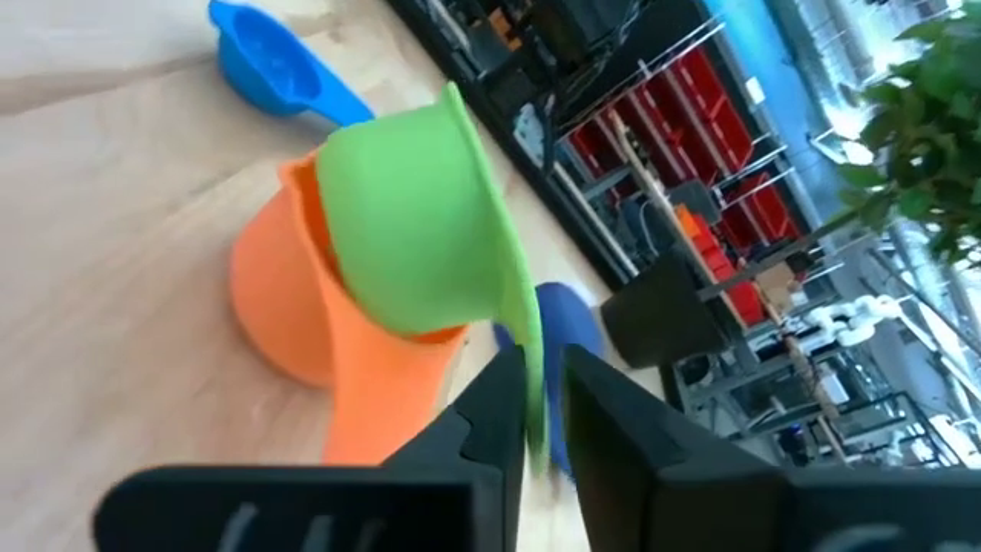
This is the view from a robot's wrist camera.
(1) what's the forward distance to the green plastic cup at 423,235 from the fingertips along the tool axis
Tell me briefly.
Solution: 3.3 cm or so.
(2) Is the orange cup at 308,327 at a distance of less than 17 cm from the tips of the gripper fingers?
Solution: Yes.
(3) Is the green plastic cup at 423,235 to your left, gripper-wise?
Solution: Yes.
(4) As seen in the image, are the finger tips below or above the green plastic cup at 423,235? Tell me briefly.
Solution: In the image, the finger tips are below the green plastic cup at 423,235.
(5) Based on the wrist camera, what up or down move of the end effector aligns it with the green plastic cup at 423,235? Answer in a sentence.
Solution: The green plastic cup at 423,235 is 2.0 cm up.
